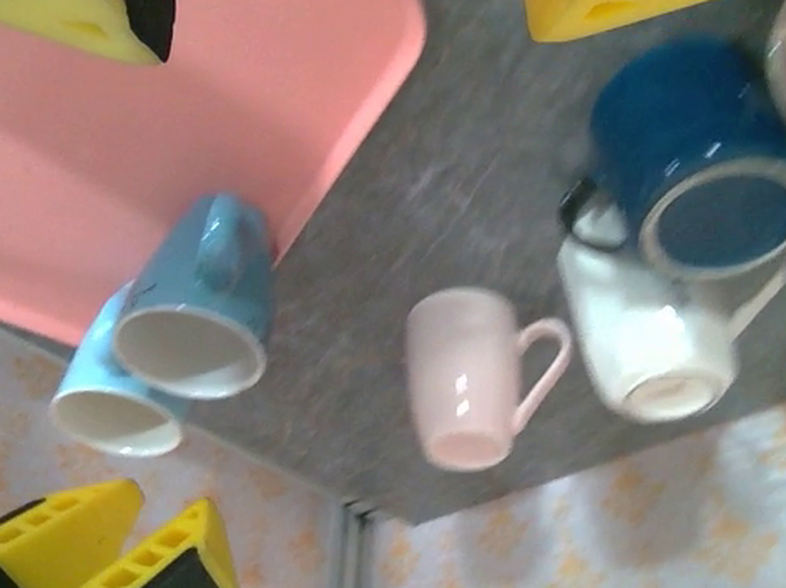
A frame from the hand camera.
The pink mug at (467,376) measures 0.098 m across.
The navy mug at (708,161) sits 0.265 m from the camera.
